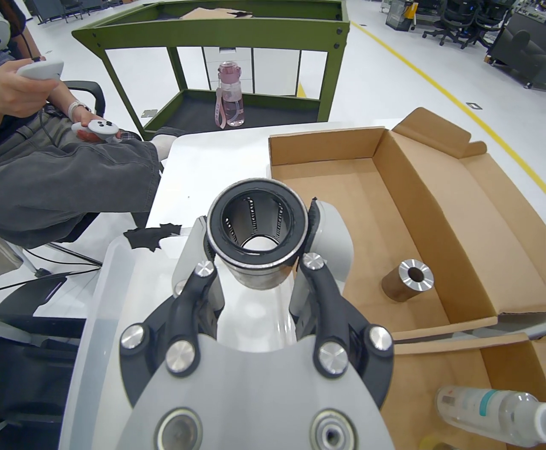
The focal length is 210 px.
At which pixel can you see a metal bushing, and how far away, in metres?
(407,280), 0.223 metres

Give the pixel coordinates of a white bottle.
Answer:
[486, 408]

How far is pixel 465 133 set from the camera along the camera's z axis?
364 mm

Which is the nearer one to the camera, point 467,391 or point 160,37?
point 467,391

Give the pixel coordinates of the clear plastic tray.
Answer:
(105, 327)

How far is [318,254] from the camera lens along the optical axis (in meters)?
0.092

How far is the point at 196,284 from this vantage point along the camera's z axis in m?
0.081

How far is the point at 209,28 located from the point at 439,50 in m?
3.511

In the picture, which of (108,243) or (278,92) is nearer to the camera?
(108,243)

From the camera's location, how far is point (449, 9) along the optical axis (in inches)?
86.43

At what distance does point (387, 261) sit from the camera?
28.8 centimetres

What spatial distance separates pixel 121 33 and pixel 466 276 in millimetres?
848

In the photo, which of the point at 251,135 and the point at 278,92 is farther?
the point at 278,92

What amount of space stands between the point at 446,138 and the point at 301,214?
0.444 meters

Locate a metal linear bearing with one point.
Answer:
(258, 239)

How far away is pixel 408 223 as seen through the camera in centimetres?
31.0

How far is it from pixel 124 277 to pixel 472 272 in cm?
40.4

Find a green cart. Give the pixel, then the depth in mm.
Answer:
[213,35], 450 mm

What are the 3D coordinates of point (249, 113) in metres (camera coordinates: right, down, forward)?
(-0.073, -0.426, 0.851)

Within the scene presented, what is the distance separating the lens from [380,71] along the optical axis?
6.507ft

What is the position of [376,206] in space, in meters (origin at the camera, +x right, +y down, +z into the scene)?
(0.187, -0.015, 0.341)

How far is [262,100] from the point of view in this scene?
2.839 ft
